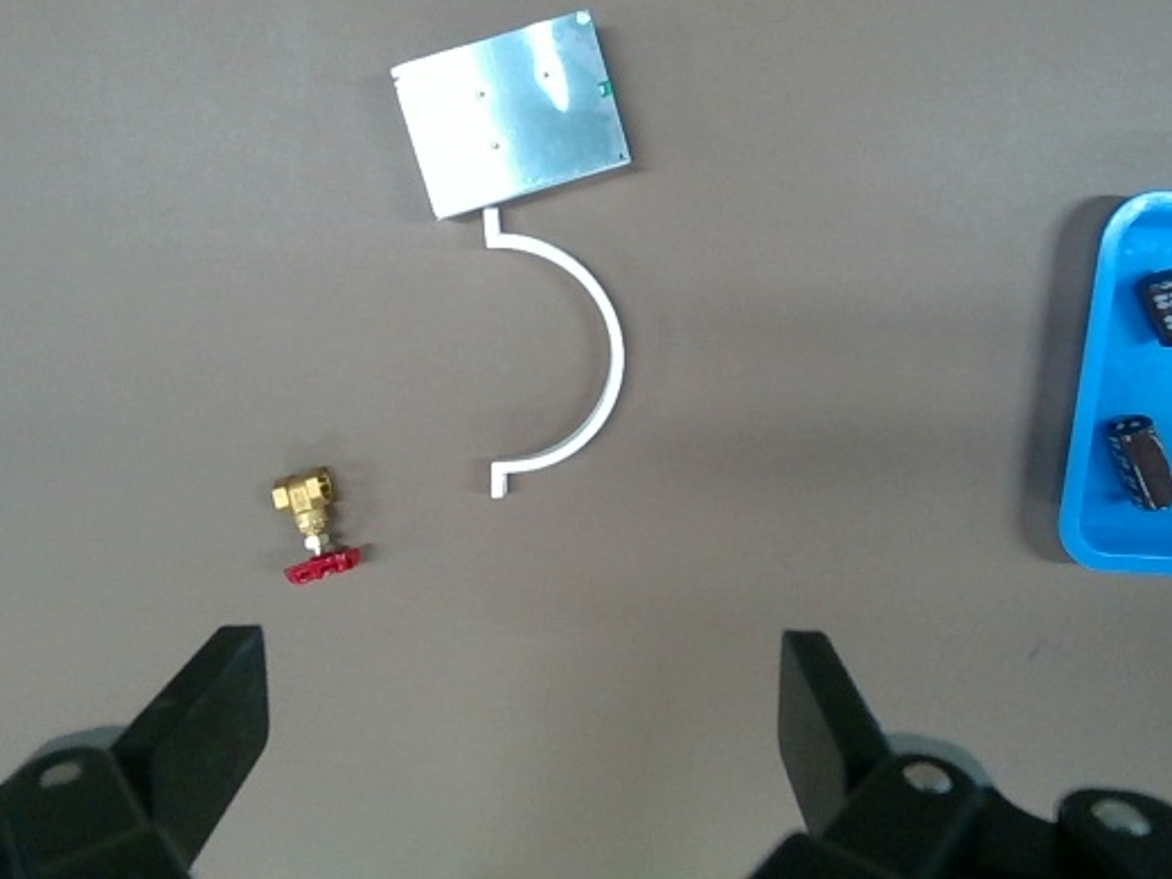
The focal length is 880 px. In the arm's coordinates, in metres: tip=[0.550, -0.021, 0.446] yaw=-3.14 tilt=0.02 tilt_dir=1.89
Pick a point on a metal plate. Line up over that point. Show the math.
Metal plate: pixel (512, 113)
Going straight down, the gripper lands at: (558, 364)
Offset right in the picture ≈ -0.026 m
Offset up in the picture ≈ 0.166 m
Picture right, in the arm's axes = (cos(yaw), sin(yaw)) = (cos(-3.14), sin(-3.14)) = (-1.000, -0.002)
Picture up, in the arm's axes = (-sin(yaw), cos(yaw)) = (0.002, -1.000)
Move = offset right × picture right + offset up × picture up = -0.026 × (-1.000, -0.002) + 0.166 × (0.002, -1.000) = (0.026, -0.166) m
Target = tip + move = (0.550, -0.021) + (0.026, -0.166) = (0.576, -0.187) m
Length of the move = √(0.026² + (-0.166)²) = 0.168 m
Lined up to begin with (within 0.02 m)? 0.168 ≥ 0.02, so no
